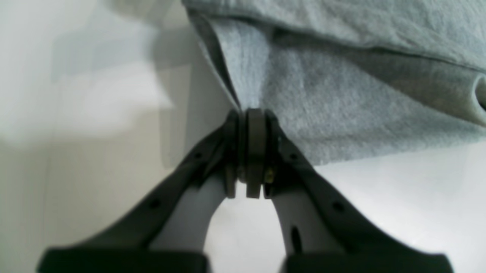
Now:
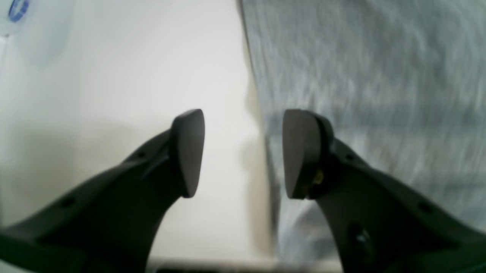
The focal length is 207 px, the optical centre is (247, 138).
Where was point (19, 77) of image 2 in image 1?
out of view
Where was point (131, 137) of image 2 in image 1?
out of view
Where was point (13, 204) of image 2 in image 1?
out of view
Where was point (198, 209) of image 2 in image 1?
out of view
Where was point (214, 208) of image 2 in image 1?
out of view
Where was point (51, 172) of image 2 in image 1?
out of view
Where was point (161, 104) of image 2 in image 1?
out of view
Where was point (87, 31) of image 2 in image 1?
out of view
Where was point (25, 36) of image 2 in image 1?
out of view
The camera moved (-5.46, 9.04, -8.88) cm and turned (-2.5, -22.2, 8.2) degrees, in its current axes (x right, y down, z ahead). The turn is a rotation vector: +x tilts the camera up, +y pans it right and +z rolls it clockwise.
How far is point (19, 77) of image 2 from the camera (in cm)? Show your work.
In image 1: out of view, so can't triangulate
Depth by eye ≈ 28.2 cm
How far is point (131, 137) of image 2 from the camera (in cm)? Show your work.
In image 1: out of view, so can't triangulate
Depth by eye ≈ 25.9 cm
